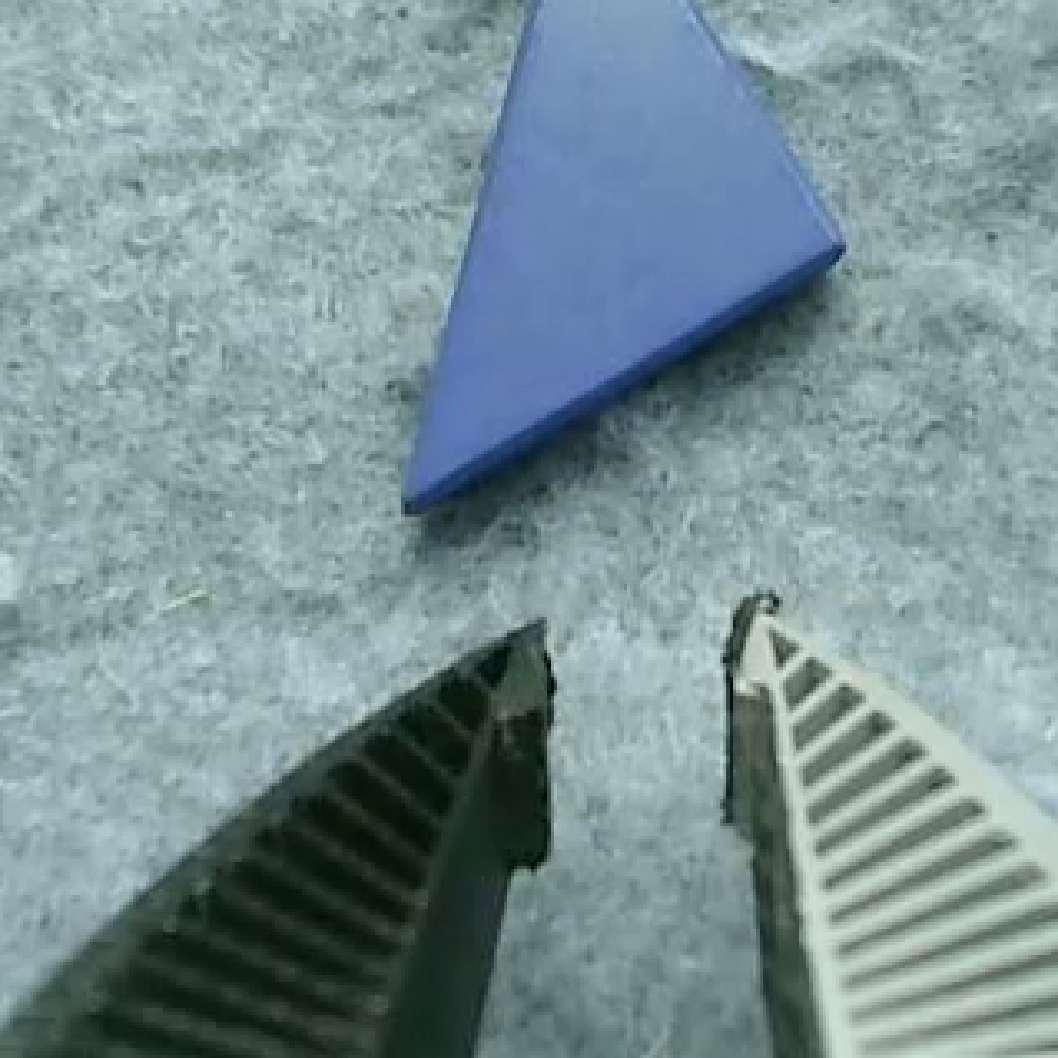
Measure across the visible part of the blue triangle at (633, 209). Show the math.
True span: about 3.3 cm
Opposite edges: (485, 170), (831, 261)
Span in pixels = sqrt((831 - 485)^2 + (261 - 170)^2) = 358 px
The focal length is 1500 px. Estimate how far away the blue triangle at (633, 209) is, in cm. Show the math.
Distance = focal length * true span / span in pixels = 1500 * 3.3 / 358 = 13.8 cm
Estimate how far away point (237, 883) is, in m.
0.097
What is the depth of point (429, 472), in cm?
13.5
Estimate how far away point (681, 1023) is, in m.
0.132
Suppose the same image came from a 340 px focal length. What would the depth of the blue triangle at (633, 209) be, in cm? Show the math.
Distance = focal length * true span / span in pixels = 340 * 3.3 / 358 = 3.1 cm
